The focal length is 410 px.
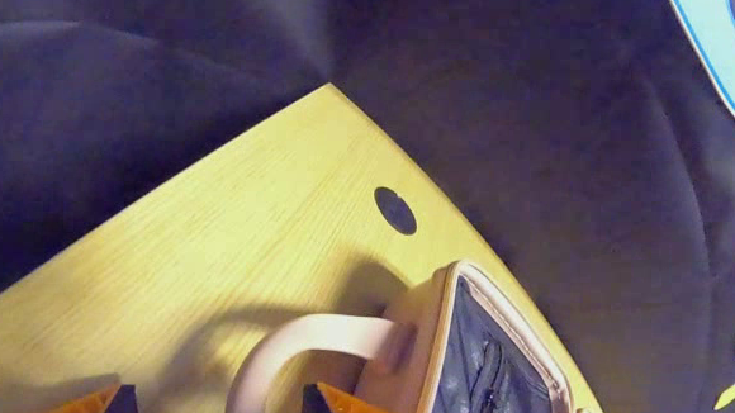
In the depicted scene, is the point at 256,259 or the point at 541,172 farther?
the point at 541,172

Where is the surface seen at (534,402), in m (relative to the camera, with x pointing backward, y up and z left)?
(-0.283, -0.173, -0.155)

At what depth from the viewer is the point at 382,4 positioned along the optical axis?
0.349 m

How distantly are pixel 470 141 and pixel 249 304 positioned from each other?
0.304m

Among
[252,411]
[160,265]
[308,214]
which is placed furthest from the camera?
[308,214]

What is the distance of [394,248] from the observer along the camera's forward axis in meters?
0.352

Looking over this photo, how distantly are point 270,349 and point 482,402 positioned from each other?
167 millimetres

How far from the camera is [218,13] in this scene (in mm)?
319

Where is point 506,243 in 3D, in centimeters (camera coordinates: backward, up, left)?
(-49.3, -5.0, -17.9)

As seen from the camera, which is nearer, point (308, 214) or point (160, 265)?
point (160, 265)

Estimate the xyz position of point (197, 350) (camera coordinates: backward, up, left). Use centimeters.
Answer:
(-17.5, -8.2, 7.9)

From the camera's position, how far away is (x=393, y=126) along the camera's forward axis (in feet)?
1.485

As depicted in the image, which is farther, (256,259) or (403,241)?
(403,241)

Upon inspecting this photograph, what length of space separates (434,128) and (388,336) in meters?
0.285

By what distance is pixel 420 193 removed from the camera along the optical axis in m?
0.441

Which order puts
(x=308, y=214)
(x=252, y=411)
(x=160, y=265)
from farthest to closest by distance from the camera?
(x=308, y=214) > (x=160, y=265) > (x=252, y=411)

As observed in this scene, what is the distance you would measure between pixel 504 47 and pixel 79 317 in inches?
15.36

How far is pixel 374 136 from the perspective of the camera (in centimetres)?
44.4

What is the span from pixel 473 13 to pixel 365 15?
11.0cm

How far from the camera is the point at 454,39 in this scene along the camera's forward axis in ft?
1.138

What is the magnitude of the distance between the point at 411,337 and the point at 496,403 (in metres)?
0.106

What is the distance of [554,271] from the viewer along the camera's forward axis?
483 millimetres

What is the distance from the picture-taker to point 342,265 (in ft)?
0.958
